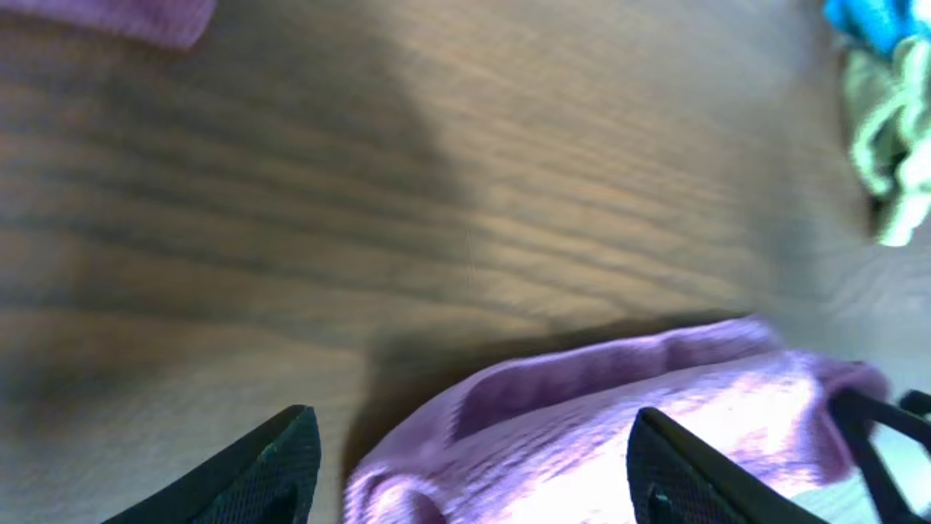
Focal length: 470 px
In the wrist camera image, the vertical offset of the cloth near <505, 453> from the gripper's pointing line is 3.6 cm down.
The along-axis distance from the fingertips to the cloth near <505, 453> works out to 2.7 cm.
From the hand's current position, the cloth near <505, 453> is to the right.
